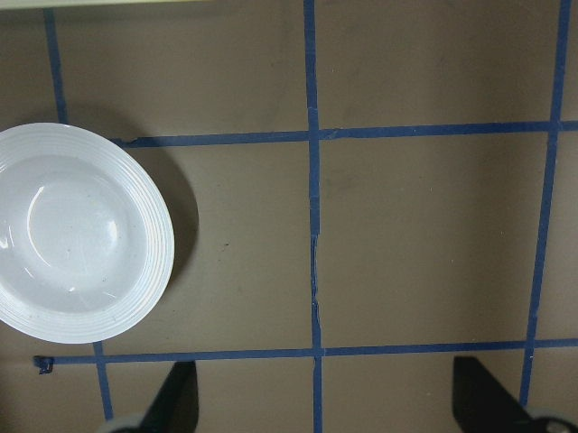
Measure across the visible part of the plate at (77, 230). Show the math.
True size ≈ 21.5 cm
Edge pixels: (87, 131), (87, 342)
Size in the image = 342 - 131 = 211 px
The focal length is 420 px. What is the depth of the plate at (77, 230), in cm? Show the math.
Distance from the camera = focal length × true size / size in the image = 420 × 21.5 / 211 = 42.8 cm
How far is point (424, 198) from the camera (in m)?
0.43
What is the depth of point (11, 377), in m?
0.47
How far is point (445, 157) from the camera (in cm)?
41.8
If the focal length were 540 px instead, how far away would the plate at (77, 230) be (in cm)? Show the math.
Distance from the camera = focal length × true size / size in the image = 540 × 21.5 / 211 = 55.0 cm
